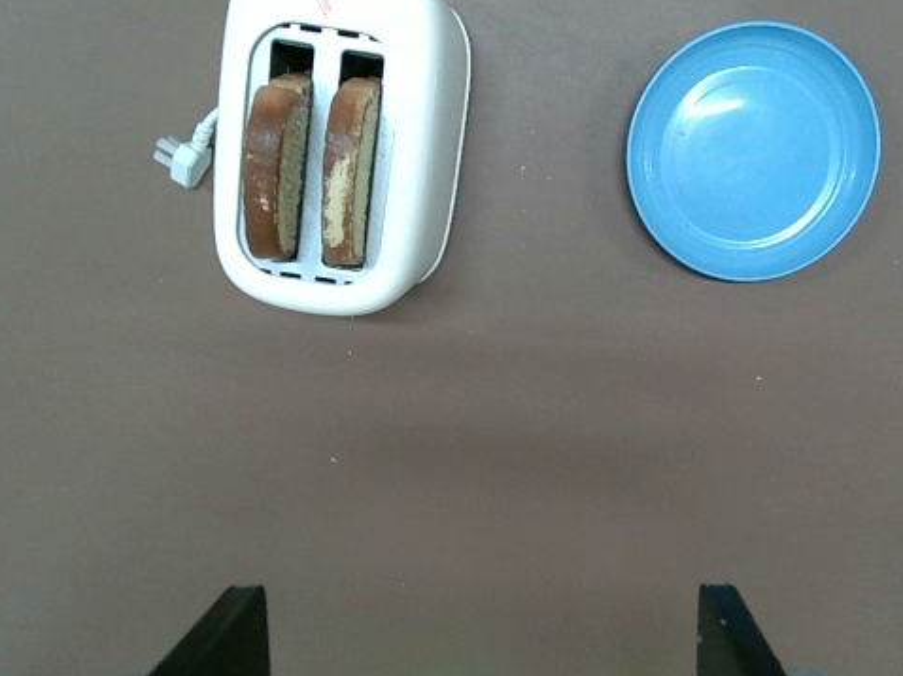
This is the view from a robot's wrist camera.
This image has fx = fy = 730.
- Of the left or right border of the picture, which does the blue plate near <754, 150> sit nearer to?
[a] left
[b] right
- b
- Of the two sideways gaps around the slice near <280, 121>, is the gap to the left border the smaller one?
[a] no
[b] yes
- b
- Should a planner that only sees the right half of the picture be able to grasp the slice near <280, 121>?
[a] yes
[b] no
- b
